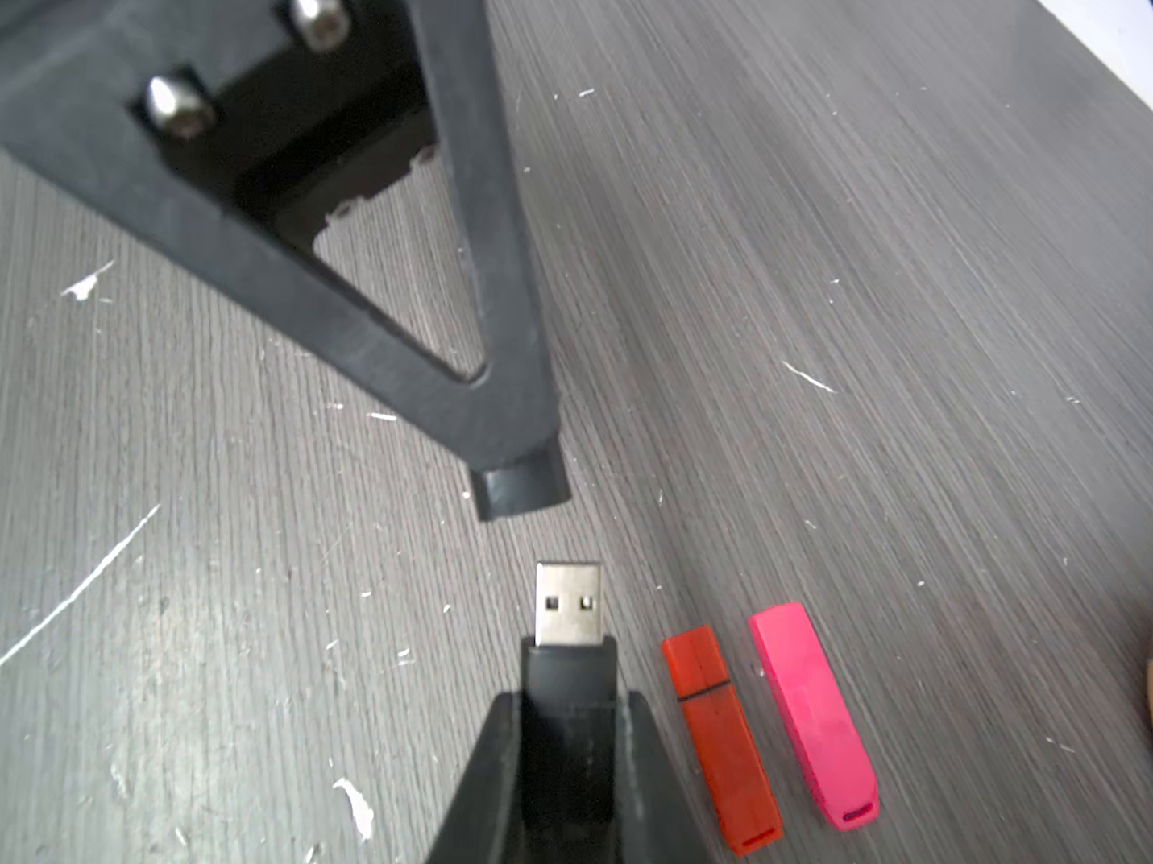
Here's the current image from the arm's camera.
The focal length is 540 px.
How far is the pink drive at x=836, y=765 from where the picture was taken? Measure in metres.
=> 0.159 m
Could you tell me the width of the pink drive at x=836, y=765? Measure in metres.
=> 0.020 m
